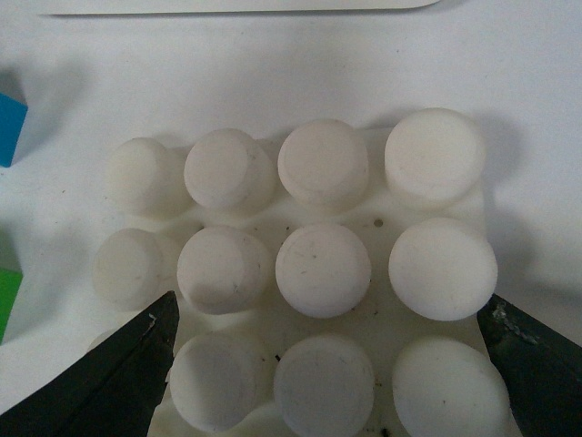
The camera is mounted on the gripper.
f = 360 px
Measured along the approach axis, the fingertips are short of the green brick seen at (x=11, y=279) by 4.1 centimetres.
Relative to the jaws, the side-to-side position of the green brick seen at (x=11, y=279) is 12.5 centimetres to the left.
